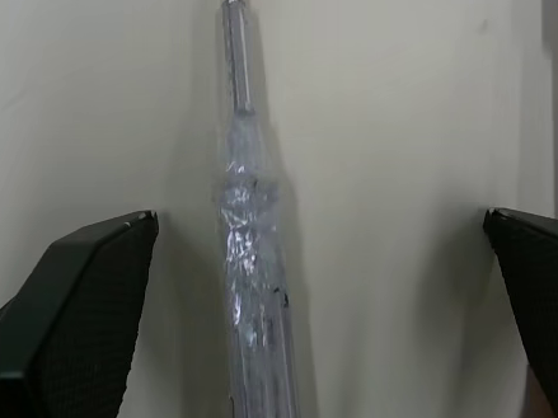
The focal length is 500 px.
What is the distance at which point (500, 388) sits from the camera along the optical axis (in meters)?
0.098

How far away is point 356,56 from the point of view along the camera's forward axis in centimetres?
10.5

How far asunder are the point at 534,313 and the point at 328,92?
0.057 m

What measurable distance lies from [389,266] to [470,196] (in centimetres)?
2.3

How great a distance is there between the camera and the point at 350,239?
0.101m

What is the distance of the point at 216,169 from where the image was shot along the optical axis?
103 millimetres

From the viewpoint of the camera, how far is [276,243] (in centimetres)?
10.1

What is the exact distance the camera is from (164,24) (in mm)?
108

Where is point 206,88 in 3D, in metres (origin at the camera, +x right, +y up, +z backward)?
(-0.016, 0.026, -0.106)

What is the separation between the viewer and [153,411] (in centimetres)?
9.9

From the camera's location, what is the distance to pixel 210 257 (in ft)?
0.336

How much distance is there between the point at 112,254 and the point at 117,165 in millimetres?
33

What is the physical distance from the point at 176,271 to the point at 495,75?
0.078 m

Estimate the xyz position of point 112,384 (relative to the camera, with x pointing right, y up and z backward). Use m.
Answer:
(-0.026, -0.027, -0.078)

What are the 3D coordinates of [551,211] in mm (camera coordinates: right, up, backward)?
(56, -1, -102)

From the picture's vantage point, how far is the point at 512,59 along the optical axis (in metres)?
0.103

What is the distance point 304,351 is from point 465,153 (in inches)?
2.05

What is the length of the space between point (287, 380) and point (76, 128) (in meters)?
0.068
